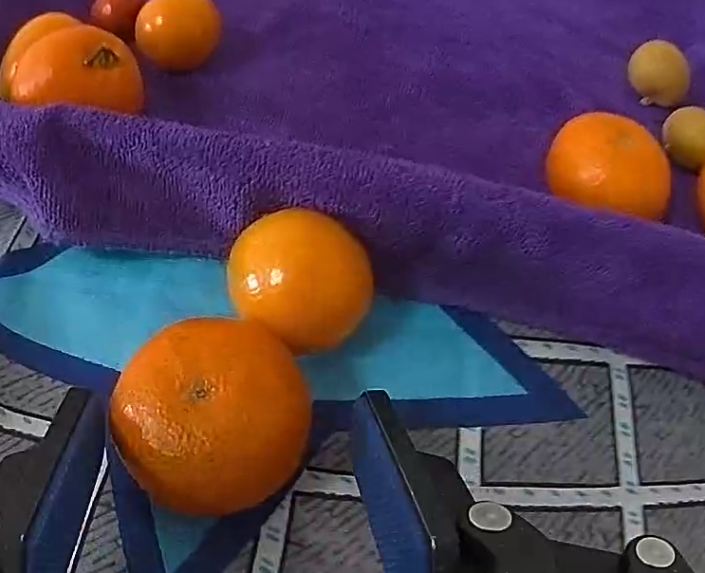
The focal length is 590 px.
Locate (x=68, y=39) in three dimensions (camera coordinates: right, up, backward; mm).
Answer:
(-80, 73, -145)

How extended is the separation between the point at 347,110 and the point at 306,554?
0.451 feet

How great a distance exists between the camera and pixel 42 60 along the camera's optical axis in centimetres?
14.1

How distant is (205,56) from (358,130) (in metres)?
0.06

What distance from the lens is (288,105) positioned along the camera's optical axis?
7.48 inches

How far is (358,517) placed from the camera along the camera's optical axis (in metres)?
0.12

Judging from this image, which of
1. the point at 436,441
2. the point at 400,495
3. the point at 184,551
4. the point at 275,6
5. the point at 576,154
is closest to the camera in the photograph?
the point at 400,495

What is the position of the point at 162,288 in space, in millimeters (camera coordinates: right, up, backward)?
(-50, -1, -149)

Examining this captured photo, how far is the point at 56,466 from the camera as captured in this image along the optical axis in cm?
8.1

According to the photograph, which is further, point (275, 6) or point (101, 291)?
point (275, 6)

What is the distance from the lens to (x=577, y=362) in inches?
5.78

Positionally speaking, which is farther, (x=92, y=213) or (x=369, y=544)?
(x=92, y=213)

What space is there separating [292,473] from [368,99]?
5.03 inches

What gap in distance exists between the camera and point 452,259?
140 millimetres

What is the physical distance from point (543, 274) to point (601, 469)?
5.0 cm

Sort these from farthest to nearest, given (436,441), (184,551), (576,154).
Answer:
(576,154), (436,441), (184,551)

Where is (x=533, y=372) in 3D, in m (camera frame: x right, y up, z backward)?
(0.047, -0.022, -0.145)

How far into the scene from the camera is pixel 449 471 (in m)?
0.09

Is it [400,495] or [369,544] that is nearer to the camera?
[400,495]

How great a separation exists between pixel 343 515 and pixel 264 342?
0.04 meters

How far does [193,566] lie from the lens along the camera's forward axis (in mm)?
109

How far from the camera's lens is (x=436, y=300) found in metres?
0.15

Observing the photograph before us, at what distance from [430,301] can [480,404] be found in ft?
0.10
